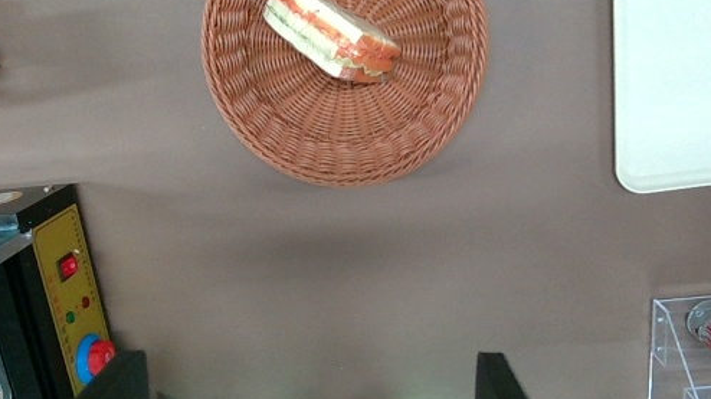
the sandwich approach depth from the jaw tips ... 370 mm
